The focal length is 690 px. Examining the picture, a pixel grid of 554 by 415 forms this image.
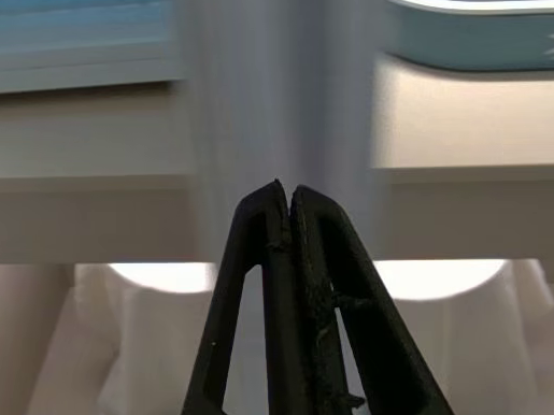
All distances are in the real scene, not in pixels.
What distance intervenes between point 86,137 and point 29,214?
78 millimetres

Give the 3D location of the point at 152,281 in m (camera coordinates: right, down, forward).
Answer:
(-0.144, 0.084, 0.785)

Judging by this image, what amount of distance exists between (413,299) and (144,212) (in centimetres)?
33.0

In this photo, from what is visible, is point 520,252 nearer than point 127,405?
Yes

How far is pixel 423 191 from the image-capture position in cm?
53.2

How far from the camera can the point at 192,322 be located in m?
0.785

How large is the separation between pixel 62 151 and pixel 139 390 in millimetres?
402

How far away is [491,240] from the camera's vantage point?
56.3 centimetres

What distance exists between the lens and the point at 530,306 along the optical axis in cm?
85.1

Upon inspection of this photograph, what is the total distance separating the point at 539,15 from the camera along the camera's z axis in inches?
23.09

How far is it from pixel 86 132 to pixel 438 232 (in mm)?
295

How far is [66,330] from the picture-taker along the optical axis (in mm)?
1045

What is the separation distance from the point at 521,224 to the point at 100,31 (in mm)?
378

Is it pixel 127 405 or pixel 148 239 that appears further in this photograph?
pixel 127 405

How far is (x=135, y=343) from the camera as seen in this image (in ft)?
2.685

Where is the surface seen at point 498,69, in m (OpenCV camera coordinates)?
(0.187, -0.117, 0.614)

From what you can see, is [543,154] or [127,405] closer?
[543,154]

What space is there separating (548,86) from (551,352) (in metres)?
0.526

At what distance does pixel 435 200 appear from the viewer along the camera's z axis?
0.538 meters

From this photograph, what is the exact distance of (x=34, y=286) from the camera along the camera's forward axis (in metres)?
0.974

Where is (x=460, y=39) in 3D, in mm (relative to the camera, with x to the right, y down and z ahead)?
(152, -141, 603)
